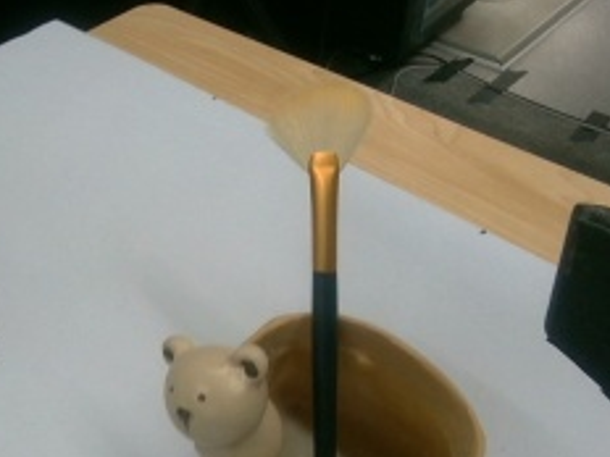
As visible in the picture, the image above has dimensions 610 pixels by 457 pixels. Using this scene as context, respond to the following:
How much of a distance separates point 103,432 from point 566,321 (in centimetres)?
20.1

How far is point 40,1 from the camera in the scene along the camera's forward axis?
0.978 meters

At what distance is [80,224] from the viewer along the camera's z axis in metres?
0.315

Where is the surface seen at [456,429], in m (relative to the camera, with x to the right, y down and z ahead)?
(0.042, 0.057, 0.169)

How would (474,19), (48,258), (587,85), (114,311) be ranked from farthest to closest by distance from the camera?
(474,19) > (587,85) > (48,258) > (114,311)

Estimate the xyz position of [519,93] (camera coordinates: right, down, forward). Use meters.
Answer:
(0.588, -0.377, 1.696)

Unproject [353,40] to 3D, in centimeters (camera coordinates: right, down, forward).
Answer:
(14.0, -56.6, 177.0)

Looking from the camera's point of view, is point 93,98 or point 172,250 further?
point 93,98

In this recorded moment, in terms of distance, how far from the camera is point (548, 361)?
0.265 m

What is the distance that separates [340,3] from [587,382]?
5.304 ft

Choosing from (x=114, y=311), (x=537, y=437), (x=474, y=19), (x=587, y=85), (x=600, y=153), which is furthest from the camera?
(x=474, y=19)

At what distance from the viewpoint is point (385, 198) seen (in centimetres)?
33.3

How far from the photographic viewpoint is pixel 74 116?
1.264 feet

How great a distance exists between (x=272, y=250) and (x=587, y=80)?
1700 mm

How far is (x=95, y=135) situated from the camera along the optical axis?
370mm

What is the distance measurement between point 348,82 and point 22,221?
0.860ft

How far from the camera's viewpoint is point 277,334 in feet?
0.581

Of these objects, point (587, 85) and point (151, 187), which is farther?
point (587, 85)

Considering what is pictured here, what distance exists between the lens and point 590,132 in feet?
5.155

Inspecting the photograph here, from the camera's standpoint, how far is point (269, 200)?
0.329 metres

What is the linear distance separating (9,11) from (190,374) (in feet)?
3.307

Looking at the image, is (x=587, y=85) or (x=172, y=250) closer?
(x=172, y=250)

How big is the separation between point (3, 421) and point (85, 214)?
128 millimetres
